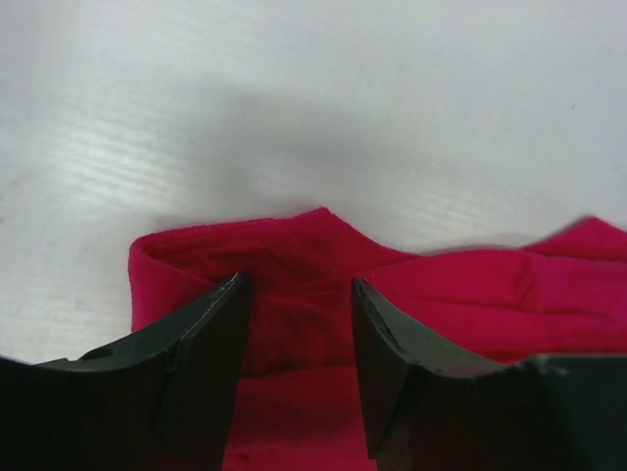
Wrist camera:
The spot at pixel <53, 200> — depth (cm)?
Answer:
13.3 centimeters
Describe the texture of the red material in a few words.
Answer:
Soft, with folds and wrinkles
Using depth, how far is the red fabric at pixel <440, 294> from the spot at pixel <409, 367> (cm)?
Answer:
11.2 centimeters
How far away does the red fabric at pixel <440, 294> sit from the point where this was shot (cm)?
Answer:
16.9 centimeters
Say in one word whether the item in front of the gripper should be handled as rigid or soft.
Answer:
Soft
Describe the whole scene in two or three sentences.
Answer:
A piece of crumpled red fabric lies on a pale, whitish surface. Two dark gripper fingers reach in from the bottom of the view, over the fabric. The upper part of the surface is empty apart from soft shadows and faint light reflections.
